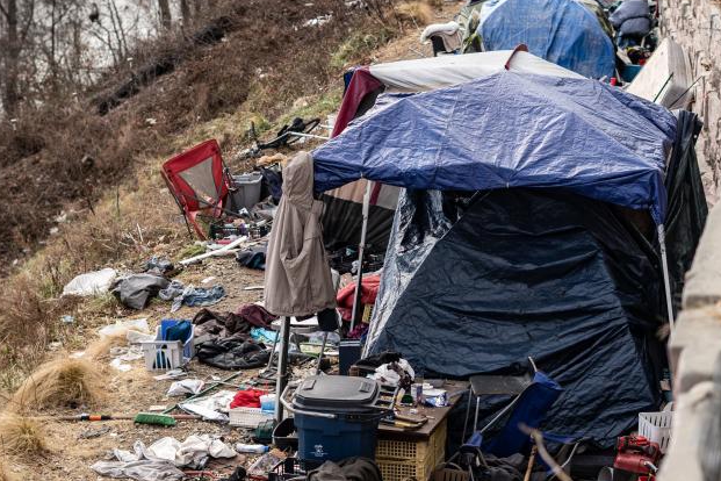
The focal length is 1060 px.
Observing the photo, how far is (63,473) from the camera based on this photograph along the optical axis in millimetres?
7432

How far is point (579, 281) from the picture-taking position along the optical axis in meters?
7.24

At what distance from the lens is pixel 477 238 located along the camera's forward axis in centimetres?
751

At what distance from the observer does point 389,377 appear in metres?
6.76

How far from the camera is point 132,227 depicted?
1393 centimetres

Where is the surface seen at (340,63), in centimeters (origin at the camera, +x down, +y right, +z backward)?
(-314, -35, -1867)

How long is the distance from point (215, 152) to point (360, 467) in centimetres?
793

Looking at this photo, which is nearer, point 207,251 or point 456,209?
point 456,209

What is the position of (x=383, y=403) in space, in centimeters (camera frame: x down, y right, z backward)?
(100, 14, -654)

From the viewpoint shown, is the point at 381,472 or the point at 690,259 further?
the point at 690,259

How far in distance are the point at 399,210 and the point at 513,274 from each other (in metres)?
1.31

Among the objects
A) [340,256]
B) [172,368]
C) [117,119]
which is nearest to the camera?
[172,368]

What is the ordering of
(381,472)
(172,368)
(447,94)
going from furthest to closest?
(172,368), (447,94), (381,472)

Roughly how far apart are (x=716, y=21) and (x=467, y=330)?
3.66m

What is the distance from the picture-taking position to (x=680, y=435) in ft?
8.56

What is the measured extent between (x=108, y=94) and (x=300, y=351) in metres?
14.7

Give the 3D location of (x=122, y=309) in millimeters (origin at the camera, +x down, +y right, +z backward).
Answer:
(708, -2446, -11060)

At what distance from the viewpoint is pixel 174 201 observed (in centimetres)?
1442

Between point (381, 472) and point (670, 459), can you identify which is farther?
point (381, 472)

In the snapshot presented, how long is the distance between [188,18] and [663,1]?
14.1 m

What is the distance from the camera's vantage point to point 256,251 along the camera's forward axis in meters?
11.7

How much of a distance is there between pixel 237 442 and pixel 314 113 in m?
9.36

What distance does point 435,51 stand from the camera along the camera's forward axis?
15.2m
